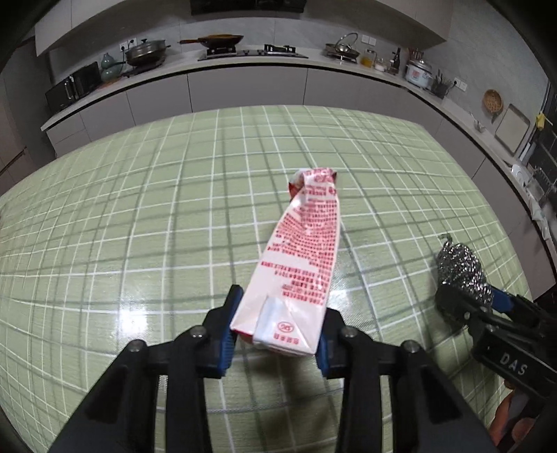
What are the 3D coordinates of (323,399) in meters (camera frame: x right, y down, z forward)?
(0.037, 0.114, 0.113)

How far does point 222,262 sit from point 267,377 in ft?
0.317

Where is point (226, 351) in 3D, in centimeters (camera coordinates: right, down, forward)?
(-1.8, 4.6, 7.5)

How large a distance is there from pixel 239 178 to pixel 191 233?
0.084 meters

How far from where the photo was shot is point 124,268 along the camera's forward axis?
15.9 centimetres

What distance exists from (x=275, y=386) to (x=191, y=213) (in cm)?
16.8

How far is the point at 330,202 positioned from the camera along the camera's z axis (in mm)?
118

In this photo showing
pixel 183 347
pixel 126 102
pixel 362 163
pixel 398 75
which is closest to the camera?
pixel 183 347

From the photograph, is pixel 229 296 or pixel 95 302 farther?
pixel 95 302

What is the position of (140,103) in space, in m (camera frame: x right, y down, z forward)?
(-0.938, -0.956, 1.084)

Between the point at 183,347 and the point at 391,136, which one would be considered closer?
the point at 183,347

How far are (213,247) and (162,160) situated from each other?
0.532 feet

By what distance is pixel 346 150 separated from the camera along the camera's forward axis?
27.6 centimetres

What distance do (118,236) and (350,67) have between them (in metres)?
1.678

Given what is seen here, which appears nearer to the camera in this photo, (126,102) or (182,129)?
(182,129)

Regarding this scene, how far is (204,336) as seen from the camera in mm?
75

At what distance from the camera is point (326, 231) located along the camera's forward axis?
0.112 metres

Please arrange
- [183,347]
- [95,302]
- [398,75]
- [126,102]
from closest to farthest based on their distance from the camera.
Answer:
[183,347]
[95,302]
[126,102]
[398,75]

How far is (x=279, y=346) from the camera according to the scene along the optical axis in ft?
0.255

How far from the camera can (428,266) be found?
0.581ft

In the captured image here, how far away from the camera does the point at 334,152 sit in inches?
10.59

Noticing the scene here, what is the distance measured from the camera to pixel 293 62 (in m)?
1.053

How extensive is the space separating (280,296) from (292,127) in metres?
0.292
